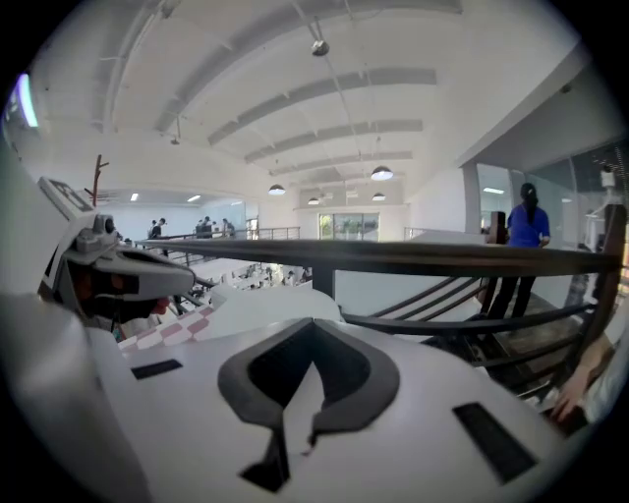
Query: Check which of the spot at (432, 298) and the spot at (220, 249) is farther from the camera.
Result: The spot at (432, 298).
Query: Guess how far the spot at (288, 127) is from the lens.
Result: 10.7 feet.
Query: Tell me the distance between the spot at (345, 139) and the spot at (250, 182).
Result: 11.8 feet.
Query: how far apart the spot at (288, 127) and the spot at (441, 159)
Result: 12.3 feet.
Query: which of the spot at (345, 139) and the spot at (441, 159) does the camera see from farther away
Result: The spot at (345, 139).
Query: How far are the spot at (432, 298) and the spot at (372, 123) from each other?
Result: 13.4 feet.
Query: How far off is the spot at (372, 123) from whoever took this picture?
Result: 9.7 feet.
